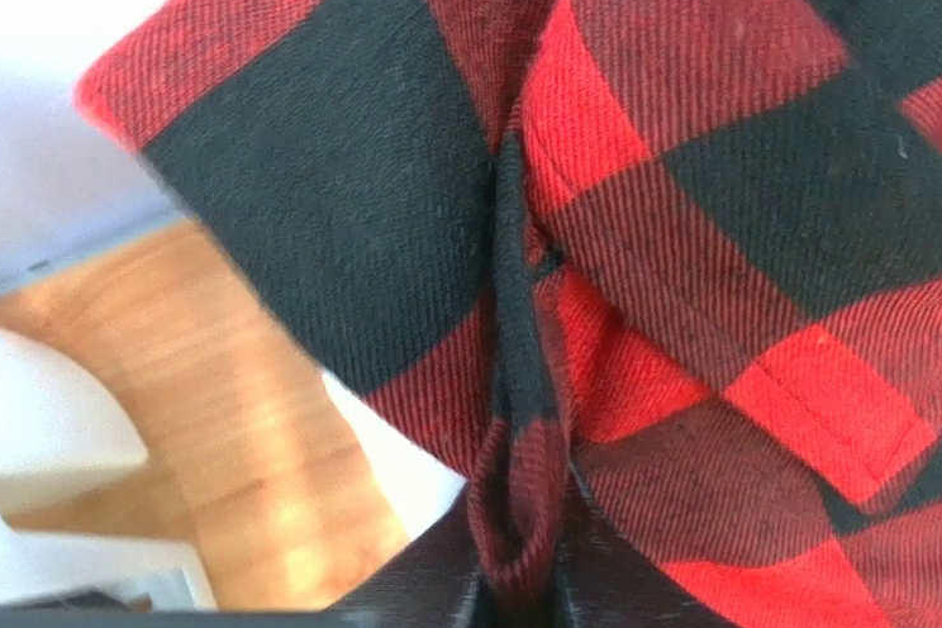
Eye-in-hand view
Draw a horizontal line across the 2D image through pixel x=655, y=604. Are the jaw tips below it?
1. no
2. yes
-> 1
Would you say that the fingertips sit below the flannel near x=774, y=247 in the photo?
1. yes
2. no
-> 1
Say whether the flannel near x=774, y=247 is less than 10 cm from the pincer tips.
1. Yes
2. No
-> 1
